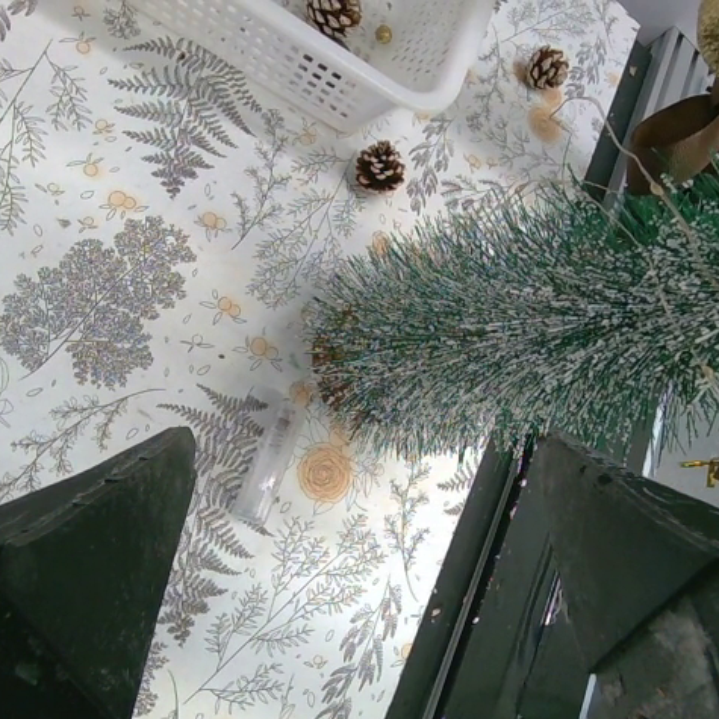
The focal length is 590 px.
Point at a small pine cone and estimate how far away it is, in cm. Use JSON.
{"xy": [547, 67], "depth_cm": 55.7}
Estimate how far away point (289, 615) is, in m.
0.381
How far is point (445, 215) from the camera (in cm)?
50.1
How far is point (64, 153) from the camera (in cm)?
37.4
